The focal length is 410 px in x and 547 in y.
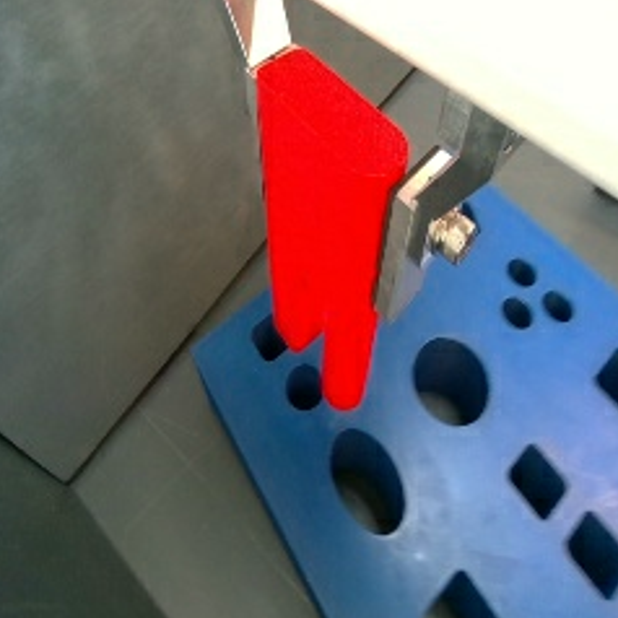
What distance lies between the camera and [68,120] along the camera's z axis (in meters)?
0.260

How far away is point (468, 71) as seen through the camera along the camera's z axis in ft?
0.237

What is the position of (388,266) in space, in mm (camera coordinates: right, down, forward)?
(23, -9, 121)

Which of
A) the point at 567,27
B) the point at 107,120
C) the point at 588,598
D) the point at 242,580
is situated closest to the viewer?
the point at 567,27

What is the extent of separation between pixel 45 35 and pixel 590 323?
14.31 inches

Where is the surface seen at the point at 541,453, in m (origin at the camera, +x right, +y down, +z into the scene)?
(0.121, 0.056, 0.210)

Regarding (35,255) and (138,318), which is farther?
(138,318)

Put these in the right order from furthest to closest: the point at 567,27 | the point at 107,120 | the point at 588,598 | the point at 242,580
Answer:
1. the point at 107,120
2. the point at 242,580
3. the point at 588,598
4. the point at 567,27

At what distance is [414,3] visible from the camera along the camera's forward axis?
76 millimetres

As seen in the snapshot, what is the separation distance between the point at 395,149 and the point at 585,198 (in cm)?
34.3

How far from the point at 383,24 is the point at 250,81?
0.063m

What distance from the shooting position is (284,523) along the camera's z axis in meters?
0.197

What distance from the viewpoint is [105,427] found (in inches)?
10.55

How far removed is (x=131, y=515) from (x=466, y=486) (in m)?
0.197

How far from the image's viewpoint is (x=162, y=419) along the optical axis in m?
0.279

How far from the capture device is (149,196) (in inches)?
11.37

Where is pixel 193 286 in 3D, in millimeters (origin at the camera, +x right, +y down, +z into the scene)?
(-87, -12, 306)

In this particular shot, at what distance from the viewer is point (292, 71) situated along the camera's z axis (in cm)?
12.9

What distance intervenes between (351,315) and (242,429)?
103 millimetres

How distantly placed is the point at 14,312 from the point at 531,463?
304 millimetres

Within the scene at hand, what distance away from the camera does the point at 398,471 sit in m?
0.207

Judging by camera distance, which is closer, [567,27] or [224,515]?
[567,27]
